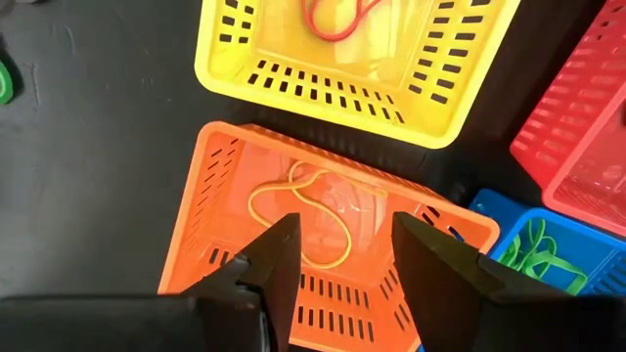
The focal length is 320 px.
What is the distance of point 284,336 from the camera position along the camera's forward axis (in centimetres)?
8.0

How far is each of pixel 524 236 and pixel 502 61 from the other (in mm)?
117

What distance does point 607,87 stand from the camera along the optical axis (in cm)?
14.0

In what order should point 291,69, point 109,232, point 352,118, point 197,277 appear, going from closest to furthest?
point 352,118 → point 291,69 → point 197,277 → point 109,232

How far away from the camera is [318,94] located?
0.147 m

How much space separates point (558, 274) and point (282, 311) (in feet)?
0.826

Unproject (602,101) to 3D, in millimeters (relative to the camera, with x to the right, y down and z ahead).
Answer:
(129, -33, 140)

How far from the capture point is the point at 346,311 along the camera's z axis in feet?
0.701

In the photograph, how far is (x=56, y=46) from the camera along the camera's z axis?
0.171 m

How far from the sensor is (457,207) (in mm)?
152

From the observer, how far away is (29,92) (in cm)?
17.9

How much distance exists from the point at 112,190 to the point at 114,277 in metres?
0.071

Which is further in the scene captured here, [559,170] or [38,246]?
[38,246]

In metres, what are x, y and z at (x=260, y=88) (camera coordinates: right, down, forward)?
(-0.022, -0.037, 0.134)

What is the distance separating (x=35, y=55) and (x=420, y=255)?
8.60 inches

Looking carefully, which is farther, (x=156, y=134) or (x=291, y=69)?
(x=156, y=134)

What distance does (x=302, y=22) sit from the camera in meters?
0.167
